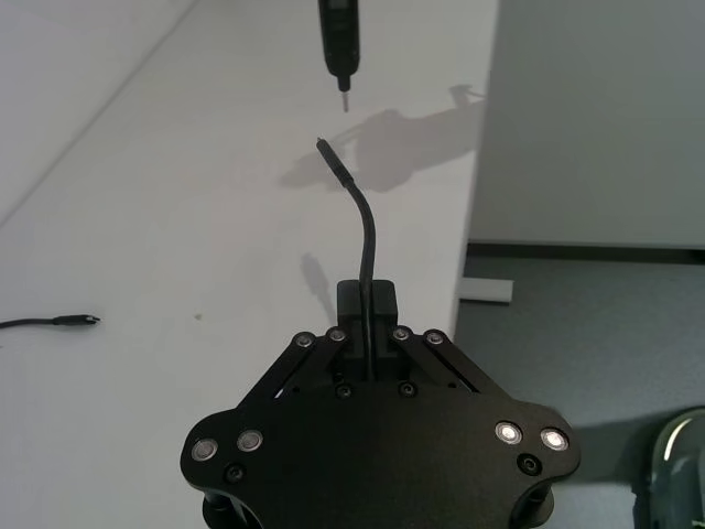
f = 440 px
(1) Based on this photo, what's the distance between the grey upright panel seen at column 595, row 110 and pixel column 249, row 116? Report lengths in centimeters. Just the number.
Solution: 77.2
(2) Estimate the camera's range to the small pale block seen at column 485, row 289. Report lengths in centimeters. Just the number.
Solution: 134.5
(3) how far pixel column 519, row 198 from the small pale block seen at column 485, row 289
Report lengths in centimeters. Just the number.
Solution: 32.0
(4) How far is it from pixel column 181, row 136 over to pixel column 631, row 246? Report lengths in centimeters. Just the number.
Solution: 124.0
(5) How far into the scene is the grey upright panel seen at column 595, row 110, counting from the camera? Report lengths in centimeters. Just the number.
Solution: 89.7
